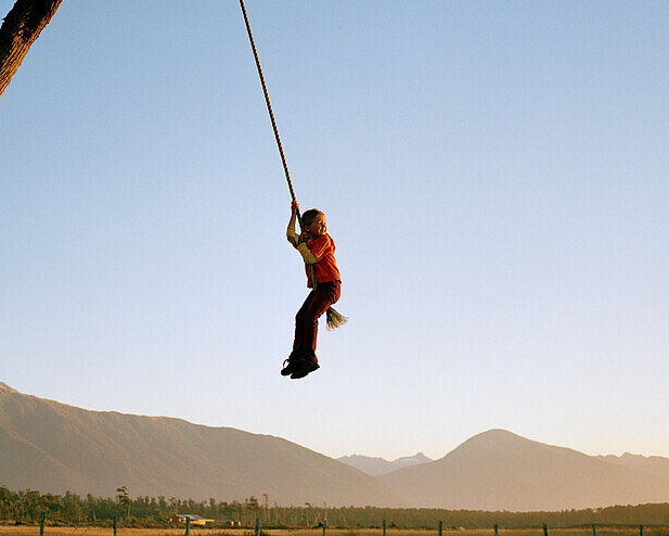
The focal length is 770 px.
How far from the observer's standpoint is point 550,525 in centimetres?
4809

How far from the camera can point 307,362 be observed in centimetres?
723

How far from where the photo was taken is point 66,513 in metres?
40.1

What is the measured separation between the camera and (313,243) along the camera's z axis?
7474 millimetres

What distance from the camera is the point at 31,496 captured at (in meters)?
42.4
